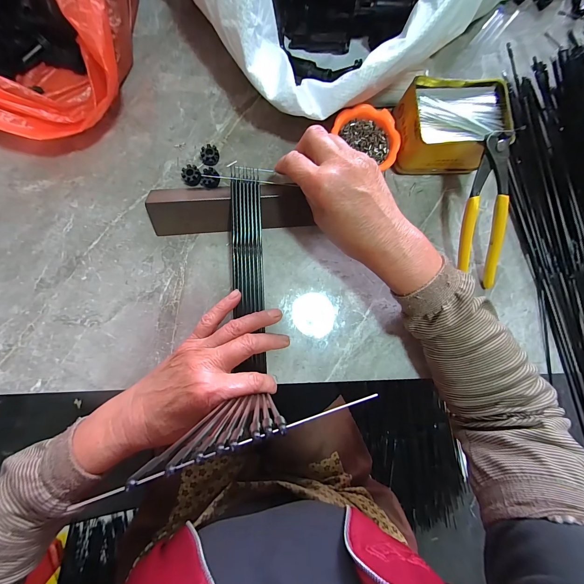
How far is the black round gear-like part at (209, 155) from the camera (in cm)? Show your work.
Edge pixels: (209, 143), (209, 166)
Real size parallel to the image plane ≈ 2.5 cm
Size in pixels = 166 - 143 = 23 px
Focal length ≈ 280 px
Distance from the camera = focal length · real size / size in pixels = 280 · 2.5 / 23 = 30.4 cm
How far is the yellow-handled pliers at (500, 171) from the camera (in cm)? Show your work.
Edge pixels: (511, 131), (481, 285)
Real size parallel to the image plane ≈ 17.2 cm
Size in pixels = √((511 - 481)² + (285 - 131)²) = 157 px
Distance from the camera = focal length · real size / size in pixels = 280 · 17.2 / 157 = 30.7 cm
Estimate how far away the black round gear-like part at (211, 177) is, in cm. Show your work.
Edge pixels: (210, 166), (210, 189)
Real size parallel to the image plane ≈ 2.4 cm
Size in pixels = 189 - 166 = 23 px
Distance from the camera = focal length · real size / size in pixels = 280 · 2.4 / 23 = 29.2 cm
